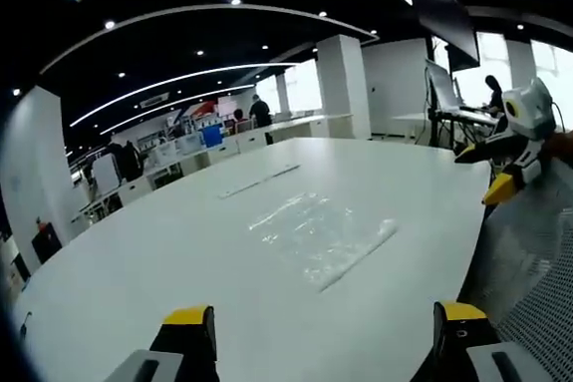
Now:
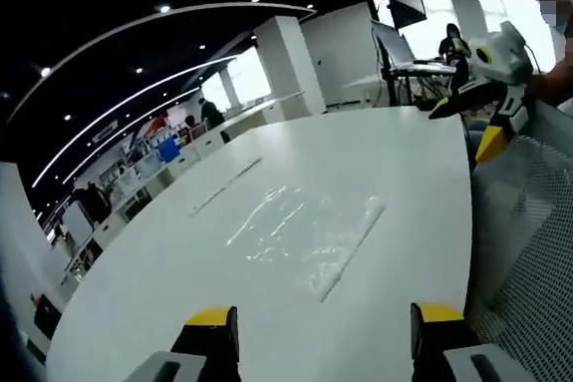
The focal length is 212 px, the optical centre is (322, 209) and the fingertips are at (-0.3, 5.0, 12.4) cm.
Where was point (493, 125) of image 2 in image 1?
[505, 172]
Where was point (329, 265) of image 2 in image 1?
[335, 265]
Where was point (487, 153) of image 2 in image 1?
[495, 196]
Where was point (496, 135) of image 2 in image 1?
[506, 182]
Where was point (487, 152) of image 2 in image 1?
[495, 195]
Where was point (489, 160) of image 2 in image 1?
[498, 203]
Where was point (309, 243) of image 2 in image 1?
[322, 245]
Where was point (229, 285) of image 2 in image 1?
[238, 267]
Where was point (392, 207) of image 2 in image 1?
[404, 232]
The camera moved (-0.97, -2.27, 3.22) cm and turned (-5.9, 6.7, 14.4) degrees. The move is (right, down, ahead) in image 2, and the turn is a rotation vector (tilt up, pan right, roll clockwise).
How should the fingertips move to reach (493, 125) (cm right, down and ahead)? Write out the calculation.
In image 1: (505, 172)
Lens distortion: significant, but it mostly cancels in the depth
Without the rotation = (505, 172) rotated by (5.9, -6.7, -14.4) degrees = (454, 114)
Parallax in x = 454 - 493 = -39 px
Pixels from centre = 454 - 322 = 132 px
Depth = (focal length * move right - pixels from centre * move ahead) / parallax = (212 * (-0.97) - 132 * 3.22) / (-39) = (-205.64 - 425.04) / (-39) = -630.68 / (-39) = 16.2 cm
Right of the camera ≈ 19.0 cm
Down from the camera ≈ -9.3 cm
Offset = (right, down, depth) - fingertips = (19.0, -9.3, 16.2) - (-0.3, 5.0, 12.4) = (19.3, -14.3, 3.8) cm
Between the fingers? no
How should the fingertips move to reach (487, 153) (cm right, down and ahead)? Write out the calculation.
In image 1: (495, 196)
Lens distortion: significant, but it mostly cancels in the depth
Without the rotation = (495, 196) rotated by (5.9, -6.7, -14.4) degrees = (450, 139)
Parallax in x = 450 - 487 = -37 px
Pixels from centre = 450 - 322 = 128 px
Depth = (focal length * move right - pixels from centre * move ahead) / parallax = (212 * (-0.97) - 128 * 3.22) / (-37) = (-205.64 - 412.16) / (-37) = -617.8 / (-37) = 16.7 cm
Right of the camera ≈ 17.5 cm
Down from the camera ≈ -5.9 cm
Offset = (right, down, depth) - fingertips = (17.5, -5.9, 16.7) - (-0.3, 5.0, 12.4) = (17.8, -10.9, 4.3) cm
Between the fingers? no
